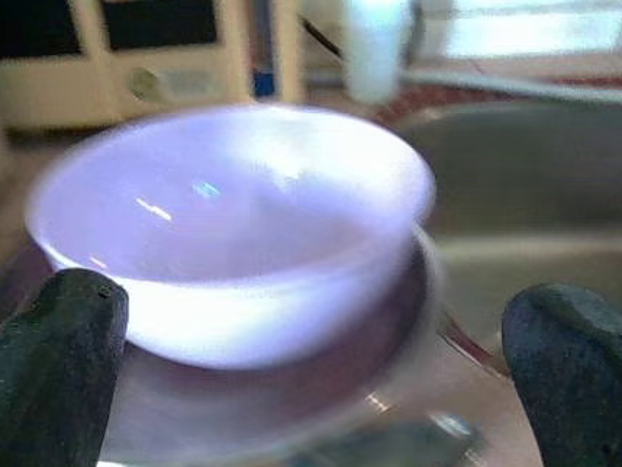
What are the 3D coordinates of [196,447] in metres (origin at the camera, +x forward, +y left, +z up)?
(0.182, 0.037, -0.069)

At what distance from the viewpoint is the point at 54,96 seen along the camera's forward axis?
0.375 m

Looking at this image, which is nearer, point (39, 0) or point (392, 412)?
point (392, 412)

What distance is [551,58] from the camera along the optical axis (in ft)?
1.748

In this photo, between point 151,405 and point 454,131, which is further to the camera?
point 454,131

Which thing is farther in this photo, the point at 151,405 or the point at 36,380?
the point at 151,405

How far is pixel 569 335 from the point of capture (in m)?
0.084

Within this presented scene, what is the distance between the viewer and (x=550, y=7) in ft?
1.729

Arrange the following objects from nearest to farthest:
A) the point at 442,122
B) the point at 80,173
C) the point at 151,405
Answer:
1. the point at 151,405
2. the point at 80,173
3. the point at 442,122

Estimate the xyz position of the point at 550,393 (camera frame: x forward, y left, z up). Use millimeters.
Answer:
(86, -35, -24)

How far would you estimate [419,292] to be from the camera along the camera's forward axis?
0.717 feet

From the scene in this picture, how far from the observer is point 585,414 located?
7.8 centimetres

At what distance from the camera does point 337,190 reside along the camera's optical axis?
0.269 m

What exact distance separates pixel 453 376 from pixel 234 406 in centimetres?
8.2

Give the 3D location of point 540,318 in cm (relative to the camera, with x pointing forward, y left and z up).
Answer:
(9.2, -3.5, -1.3)

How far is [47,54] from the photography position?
36.2 centimetres

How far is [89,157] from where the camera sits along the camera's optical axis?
23.9 centimetres

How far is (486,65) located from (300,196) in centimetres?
31.8

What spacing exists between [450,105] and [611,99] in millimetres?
122

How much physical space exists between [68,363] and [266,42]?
32.5cm

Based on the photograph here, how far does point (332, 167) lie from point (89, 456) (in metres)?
0.210

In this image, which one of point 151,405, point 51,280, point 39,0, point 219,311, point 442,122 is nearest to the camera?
point 51,280

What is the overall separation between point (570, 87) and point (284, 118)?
0.291 metres
